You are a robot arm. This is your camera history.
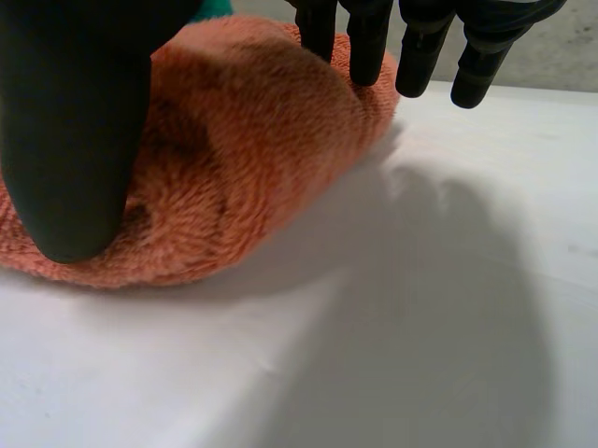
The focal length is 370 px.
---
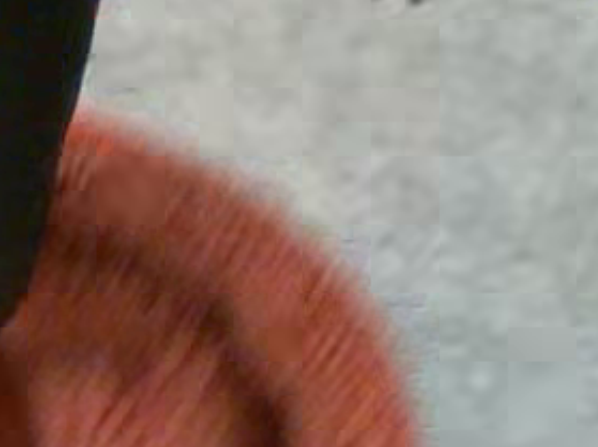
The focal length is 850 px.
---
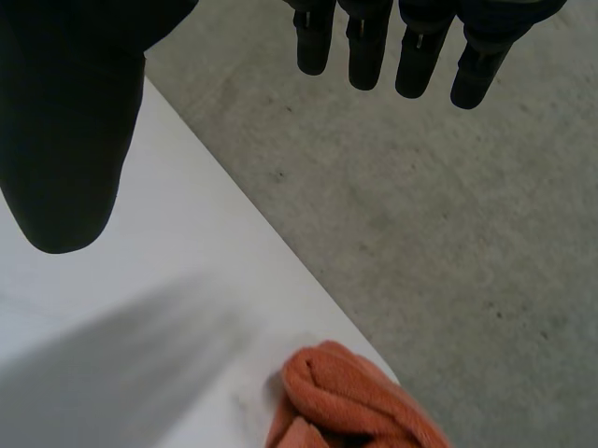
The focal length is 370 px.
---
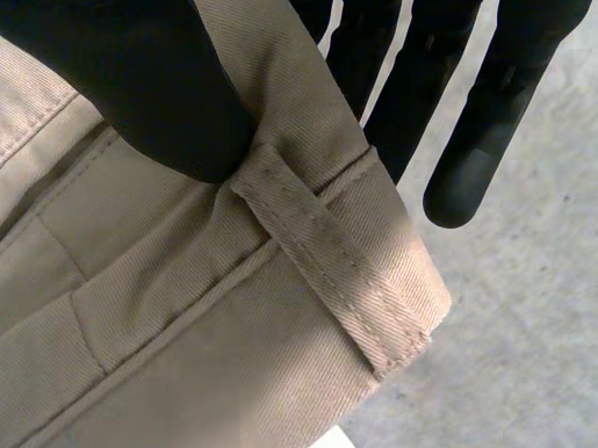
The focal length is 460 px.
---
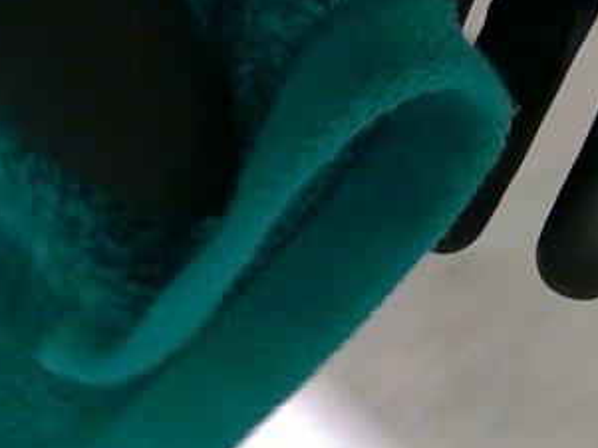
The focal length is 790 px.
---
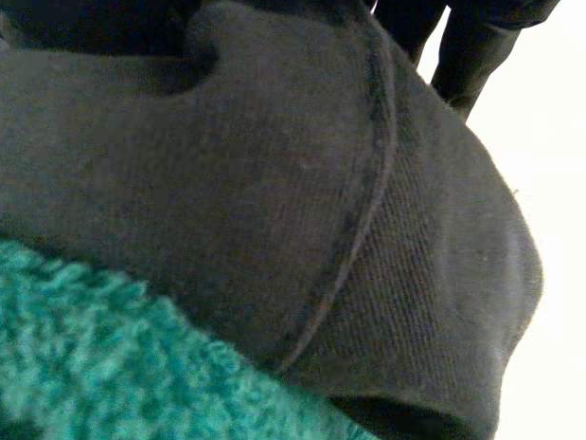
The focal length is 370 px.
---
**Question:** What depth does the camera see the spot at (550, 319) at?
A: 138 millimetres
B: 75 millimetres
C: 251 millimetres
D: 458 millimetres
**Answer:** D

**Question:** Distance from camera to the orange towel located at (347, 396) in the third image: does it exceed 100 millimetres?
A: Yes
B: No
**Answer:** A

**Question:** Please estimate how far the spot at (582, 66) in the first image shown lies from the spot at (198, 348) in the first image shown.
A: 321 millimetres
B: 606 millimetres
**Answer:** B

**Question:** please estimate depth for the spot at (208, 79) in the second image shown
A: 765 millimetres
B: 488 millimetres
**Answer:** B

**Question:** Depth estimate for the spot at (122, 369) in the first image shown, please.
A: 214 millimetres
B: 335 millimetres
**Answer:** A

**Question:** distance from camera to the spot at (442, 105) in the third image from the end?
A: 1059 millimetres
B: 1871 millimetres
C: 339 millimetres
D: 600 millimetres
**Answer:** D

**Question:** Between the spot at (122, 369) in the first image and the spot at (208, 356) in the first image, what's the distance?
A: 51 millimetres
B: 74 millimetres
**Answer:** A

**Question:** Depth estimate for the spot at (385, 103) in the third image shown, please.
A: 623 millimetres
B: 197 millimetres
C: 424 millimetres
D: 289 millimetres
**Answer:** A

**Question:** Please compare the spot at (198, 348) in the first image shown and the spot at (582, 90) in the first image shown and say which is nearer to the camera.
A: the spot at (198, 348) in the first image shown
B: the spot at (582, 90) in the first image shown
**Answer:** A

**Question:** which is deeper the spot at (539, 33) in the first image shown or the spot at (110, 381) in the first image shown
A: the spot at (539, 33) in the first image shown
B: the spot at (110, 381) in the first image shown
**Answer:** A

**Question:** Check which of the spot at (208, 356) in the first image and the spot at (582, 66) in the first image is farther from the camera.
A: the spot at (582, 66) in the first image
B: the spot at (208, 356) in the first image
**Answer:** A

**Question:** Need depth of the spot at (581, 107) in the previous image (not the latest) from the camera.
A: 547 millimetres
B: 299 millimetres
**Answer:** A

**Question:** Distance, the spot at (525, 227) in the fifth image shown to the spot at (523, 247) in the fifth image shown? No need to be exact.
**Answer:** 15 millimetres

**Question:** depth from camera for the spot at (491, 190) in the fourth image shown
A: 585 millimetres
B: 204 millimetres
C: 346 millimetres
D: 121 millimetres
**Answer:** A

